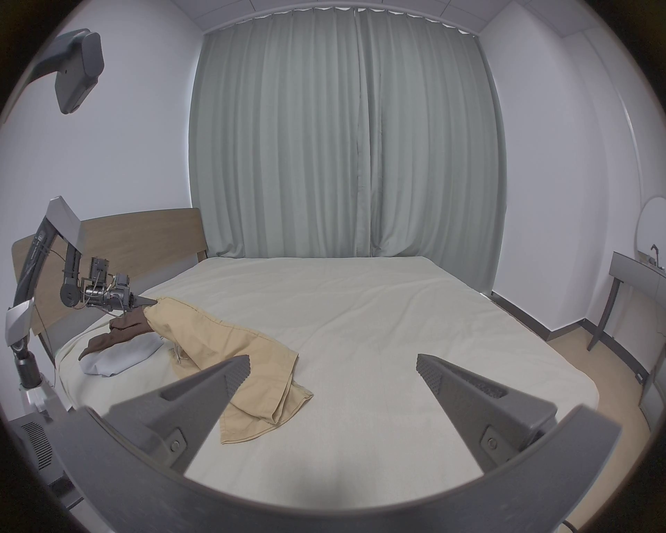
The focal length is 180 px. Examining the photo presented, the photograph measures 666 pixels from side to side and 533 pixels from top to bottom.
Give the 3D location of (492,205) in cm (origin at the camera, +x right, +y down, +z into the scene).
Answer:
(139.6, -53.7, 119.1)

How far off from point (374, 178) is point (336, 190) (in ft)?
0.987

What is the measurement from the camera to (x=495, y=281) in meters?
1.361

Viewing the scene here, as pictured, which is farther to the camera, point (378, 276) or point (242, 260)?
point (242, 260)

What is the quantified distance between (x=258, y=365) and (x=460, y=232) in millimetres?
1659

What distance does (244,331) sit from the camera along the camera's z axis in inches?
17.25

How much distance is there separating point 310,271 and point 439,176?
122.9 centimetres

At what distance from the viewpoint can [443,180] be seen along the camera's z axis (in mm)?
1202

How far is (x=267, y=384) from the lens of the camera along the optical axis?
322 millimetres

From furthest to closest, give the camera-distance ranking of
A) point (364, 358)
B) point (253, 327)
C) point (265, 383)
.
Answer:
1. point (253, 327)
2. point (364, 358)
3. point (265, 383)

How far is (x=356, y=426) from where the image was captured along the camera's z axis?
270 mm

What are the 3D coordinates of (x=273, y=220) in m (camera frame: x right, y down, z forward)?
(-0.478, -0.380, 1.412)

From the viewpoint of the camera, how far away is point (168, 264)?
40.80 inches

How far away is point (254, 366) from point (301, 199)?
1.246 m

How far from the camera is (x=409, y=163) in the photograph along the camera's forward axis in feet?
3.916

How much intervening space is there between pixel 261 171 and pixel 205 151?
1.899 ft

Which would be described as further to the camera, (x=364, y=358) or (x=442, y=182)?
(x=442, y=182)

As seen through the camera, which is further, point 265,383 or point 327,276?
point 327,276

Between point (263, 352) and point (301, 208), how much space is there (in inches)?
46.53

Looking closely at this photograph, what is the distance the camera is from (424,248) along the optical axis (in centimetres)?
142.1

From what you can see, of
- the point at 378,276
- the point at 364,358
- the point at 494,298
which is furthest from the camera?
the point at 494,298

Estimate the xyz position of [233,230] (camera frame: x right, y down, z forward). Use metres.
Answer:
(-0.865, -0.315, 1.444)

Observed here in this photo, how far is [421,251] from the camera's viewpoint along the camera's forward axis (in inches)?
56.25
